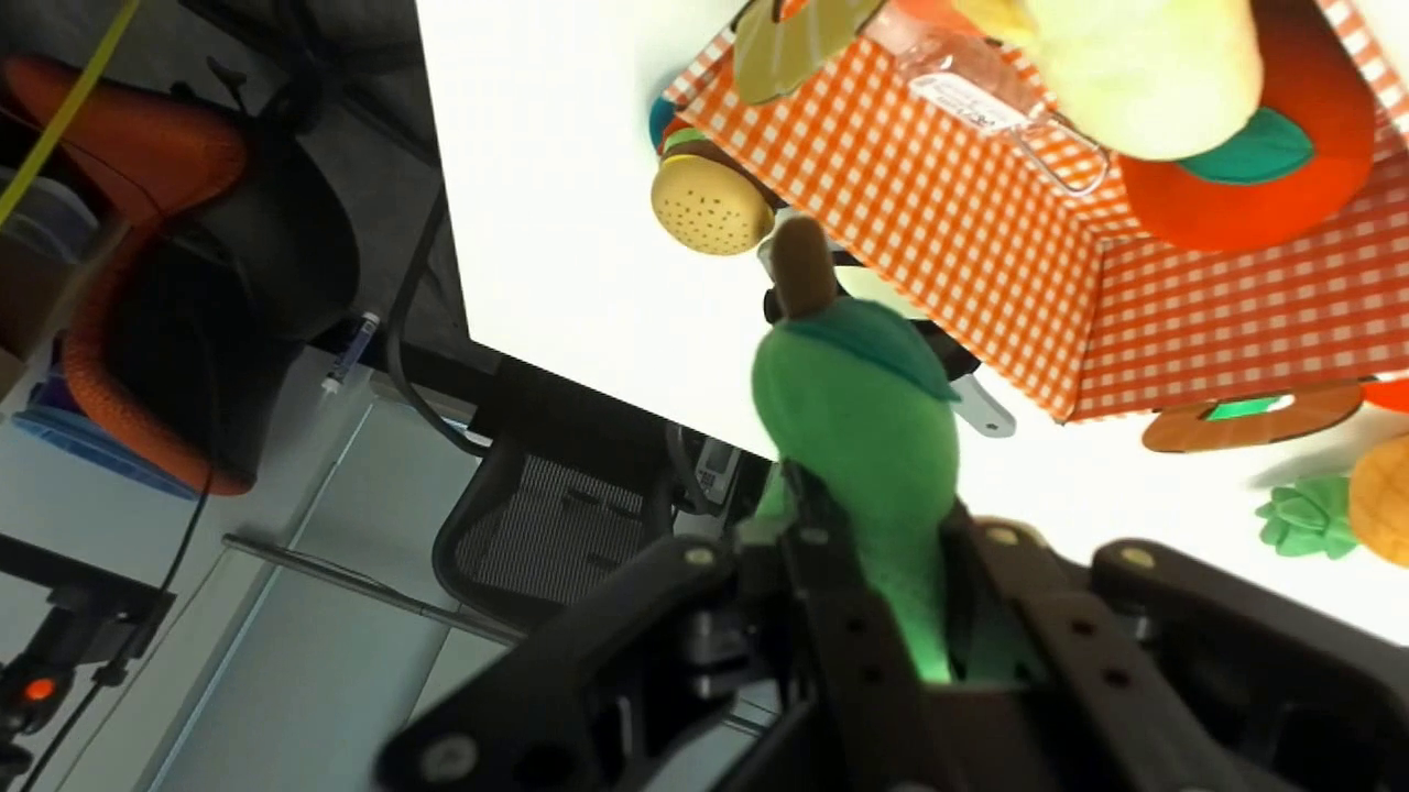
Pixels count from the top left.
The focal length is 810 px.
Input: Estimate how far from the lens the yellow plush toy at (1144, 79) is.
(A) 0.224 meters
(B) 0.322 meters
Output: (A)
